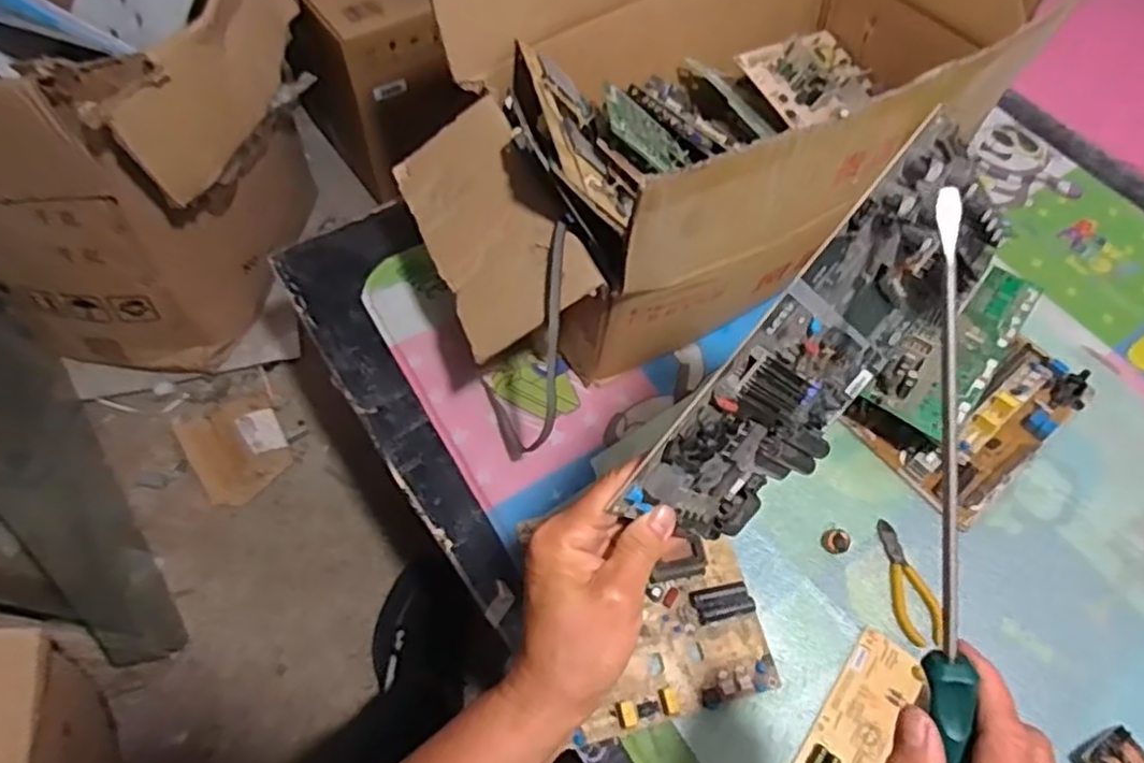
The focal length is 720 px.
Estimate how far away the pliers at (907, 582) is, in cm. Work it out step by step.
Opposite edges: (877, 521), (939, 645)
Real size parallel to the image plane ≈ 12.1 cm
Apparent size = √((939 − 877)² + (645 − 521)²) = 139 px
Distance = focal length × real size / apparent size = 720 × 12.1 / 139 = 62.7 cm
